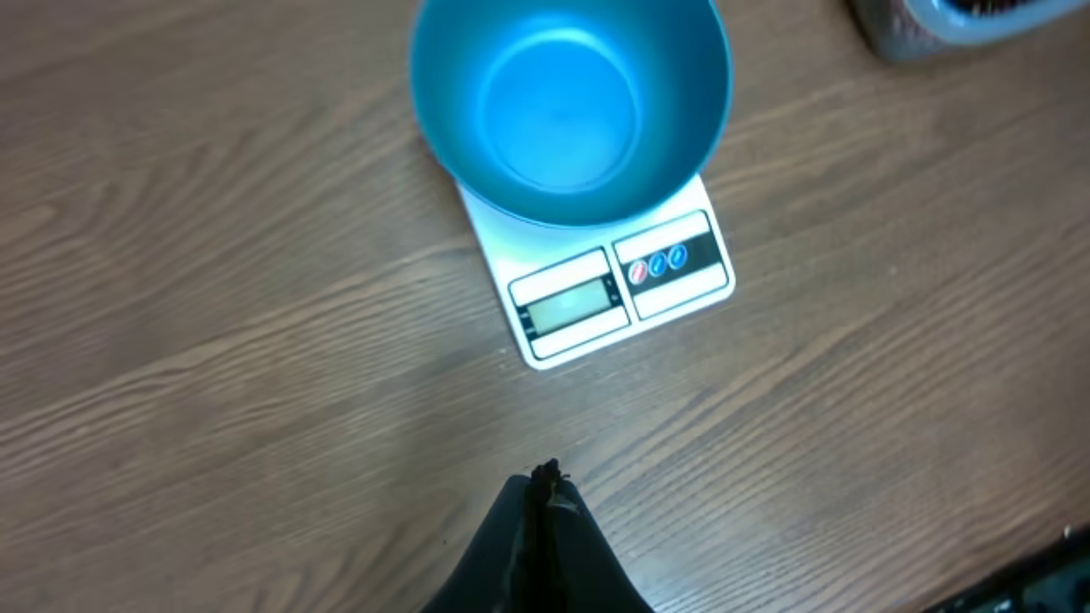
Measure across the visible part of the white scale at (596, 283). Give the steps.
Physical span: about 15.2 cm
Edges: (495, 282), (709, 202)
Span in pixels = sqrt((709 - 495)^2 + (282 - 202)^2) = 228 px
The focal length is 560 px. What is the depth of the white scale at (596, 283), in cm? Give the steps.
Depth = focal length * physical span / span in pixels = 560 * 15.2 / 228 = 37.3 cm
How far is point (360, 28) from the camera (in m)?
0.378
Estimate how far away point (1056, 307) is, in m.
0.409
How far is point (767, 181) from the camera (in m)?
0.395
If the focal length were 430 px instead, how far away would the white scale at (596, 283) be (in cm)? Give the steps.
Depth = focal length * physical span / span in pixels = 430 * 15.2 / 228 = 28.7 cm
